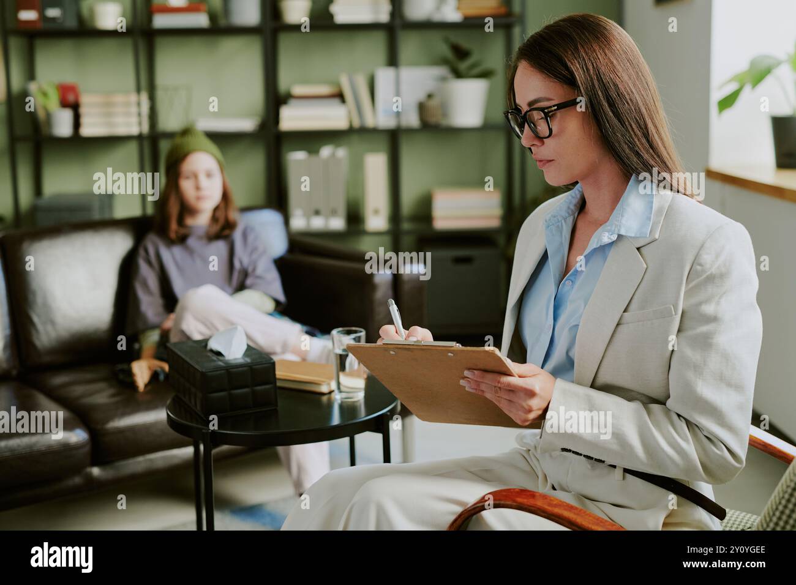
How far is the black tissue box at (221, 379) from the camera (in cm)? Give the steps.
Edges: (168, 378), (276, 378)
Real size ≈ 23.0 cm
Size in pixels = 276 − 168 = 108 px
Focal length ≈ 870 px
Depth = focal length × real size / size in pixels = 870 × 23.0 / 108 = 185.3 cm
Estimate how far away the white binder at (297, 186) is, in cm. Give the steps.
Edges: (297, 150), (299, 231)
Real size ≈ 38.5 cm
Size in pixels = √((299 − 297)² + (231 − 150)²) = 81 px
Depth = focal length × real size / size in pixels = 870 × 38.5 / 81 = 413.5 cm
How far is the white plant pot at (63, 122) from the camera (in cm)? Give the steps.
Edges: (61, 107), (61, 138)
Real size ≈ 14.4 cm
Size in pixels = 138 − 107 = 31 px
Depth = focal length × real size / size in pixels = 870 × 14.4 / 31 = 404.1 cm
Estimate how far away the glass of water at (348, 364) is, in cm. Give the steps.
Edges: (348, 327), (349, 400)
Real size ≈ 16.4 cm
Size in pixels = √((349 − 348)² + (400 − 327)²) = 73 px
Depth = focal length × real size / size in pixels = 870 × 16.4 / 73 = 195.5 cm
